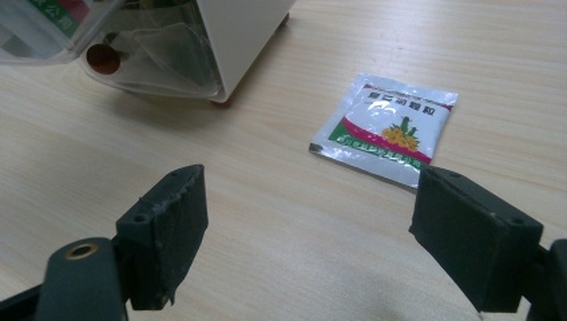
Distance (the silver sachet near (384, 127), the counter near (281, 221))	9 centimetres
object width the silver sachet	7 centimetres
